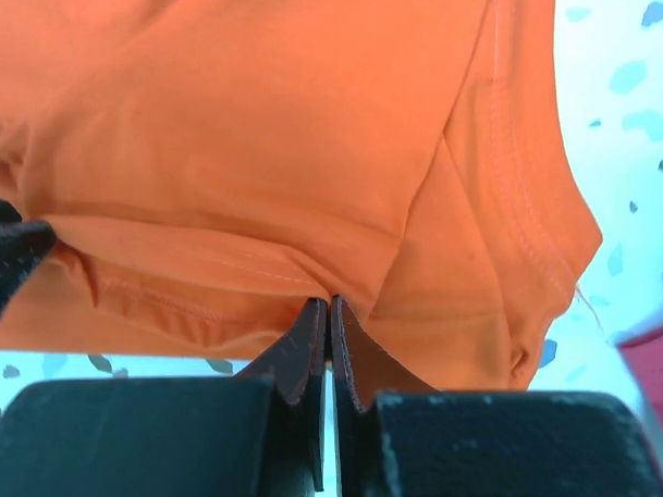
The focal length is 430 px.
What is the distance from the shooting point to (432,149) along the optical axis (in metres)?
0.17

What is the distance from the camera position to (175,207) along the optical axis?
0.585 ft

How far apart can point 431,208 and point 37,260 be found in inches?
6.08

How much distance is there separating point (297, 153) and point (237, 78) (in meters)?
0.04

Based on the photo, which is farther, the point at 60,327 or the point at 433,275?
the point at 60,327

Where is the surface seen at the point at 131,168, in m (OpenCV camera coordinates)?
(-0.082, -0.033, 0.176)

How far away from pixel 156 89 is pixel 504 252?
154 millimetres

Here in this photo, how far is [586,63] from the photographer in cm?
16.7

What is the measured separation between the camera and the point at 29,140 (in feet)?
0.56

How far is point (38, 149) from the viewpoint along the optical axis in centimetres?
17.3

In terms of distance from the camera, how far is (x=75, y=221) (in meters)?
0.17

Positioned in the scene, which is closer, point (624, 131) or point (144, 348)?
point (624, 131)

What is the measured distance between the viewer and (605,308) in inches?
7.24

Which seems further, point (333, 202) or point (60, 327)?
point (60, 327)

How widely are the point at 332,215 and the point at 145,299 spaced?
9.2 cm

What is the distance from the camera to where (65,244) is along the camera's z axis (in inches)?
7.15

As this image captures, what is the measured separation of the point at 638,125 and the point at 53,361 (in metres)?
0.29

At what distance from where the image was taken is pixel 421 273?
17.0cm

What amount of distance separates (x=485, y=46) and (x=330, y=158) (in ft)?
0.23

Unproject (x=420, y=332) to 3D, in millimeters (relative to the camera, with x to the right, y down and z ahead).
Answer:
(36, 34, 173)

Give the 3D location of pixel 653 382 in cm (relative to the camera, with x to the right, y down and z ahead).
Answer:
(14.1, 5.9, 18.4)
